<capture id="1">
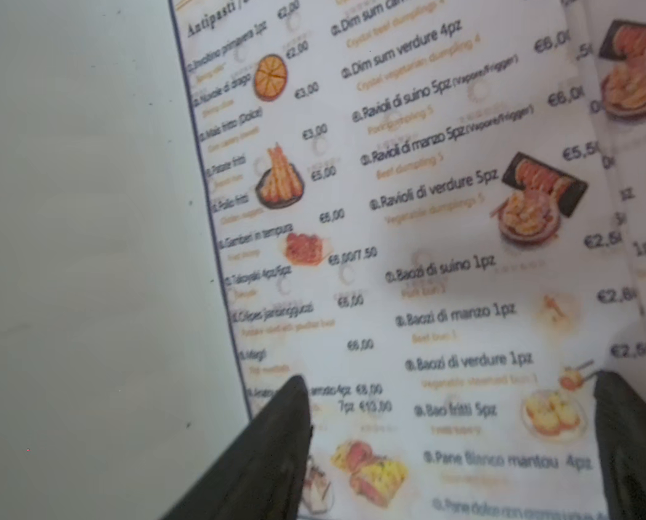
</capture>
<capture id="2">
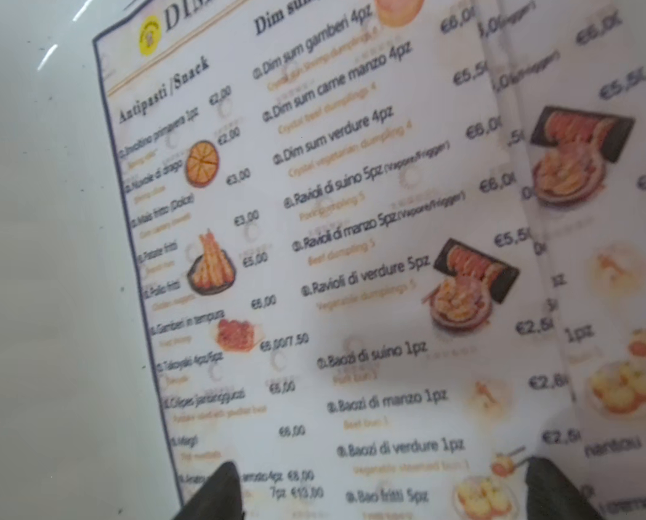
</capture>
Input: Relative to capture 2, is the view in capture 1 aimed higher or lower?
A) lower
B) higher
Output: A
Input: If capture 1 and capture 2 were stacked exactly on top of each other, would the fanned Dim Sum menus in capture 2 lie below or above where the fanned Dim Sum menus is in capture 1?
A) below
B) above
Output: A
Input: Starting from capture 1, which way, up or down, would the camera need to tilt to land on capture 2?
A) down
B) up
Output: B
